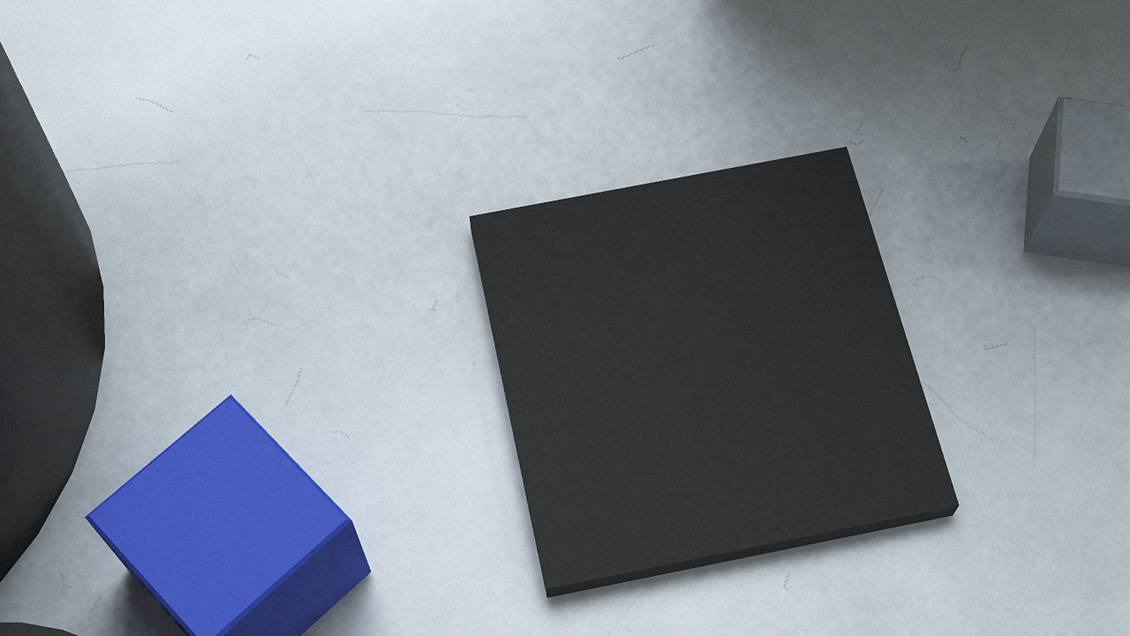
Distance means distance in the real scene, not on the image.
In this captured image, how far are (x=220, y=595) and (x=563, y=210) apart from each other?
136 mm

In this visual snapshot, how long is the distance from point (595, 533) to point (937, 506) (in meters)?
0.08

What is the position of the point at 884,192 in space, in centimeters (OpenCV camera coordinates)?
(8.4, -3.3, 45.9)

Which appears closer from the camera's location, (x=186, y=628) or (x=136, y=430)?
(x=186, y=628)

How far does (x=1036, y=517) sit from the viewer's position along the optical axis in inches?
16.62

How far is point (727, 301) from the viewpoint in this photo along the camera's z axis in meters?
0.44

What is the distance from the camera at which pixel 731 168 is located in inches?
17.85

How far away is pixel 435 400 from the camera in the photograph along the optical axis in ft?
1.43

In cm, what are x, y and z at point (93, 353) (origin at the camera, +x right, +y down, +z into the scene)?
(-11.6, 0.9, 43.1)

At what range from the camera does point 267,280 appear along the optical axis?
1.474ft

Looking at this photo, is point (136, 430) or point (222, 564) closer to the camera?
point (222, 564)

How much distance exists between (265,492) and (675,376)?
0.349ft

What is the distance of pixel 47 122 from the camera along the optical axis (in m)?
0.47

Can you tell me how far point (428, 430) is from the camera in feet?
1.42

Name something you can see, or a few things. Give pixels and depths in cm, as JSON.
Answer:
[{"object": "tile", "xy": [705, 371], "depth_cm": 43.0}]

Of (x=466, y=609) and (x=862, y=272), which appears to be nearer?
(x=466, y=609)

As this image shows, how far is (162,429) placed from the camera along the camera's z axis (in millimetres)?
433

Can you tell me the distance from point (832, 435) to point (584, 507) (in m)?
0.06
